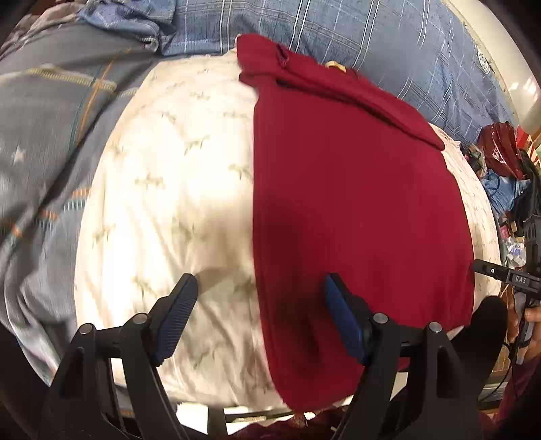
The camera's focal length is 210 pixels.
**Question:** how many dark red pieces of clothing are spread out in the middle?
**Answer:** there is one dark red piece of clothing spread out in the middle.

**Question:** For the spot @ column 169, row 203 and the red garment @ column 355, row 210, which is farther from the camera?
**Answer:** red garment

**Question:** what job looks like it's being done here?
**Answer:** handling or folding clothes

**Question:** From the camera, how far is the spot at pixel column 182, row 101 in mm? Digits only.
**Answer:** 180

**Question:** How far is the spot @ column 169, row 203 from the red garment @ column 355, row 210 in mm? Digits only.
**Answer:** 139

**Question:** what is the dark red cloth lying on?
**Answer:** it's lying on a cream fabric with a small leafy print.

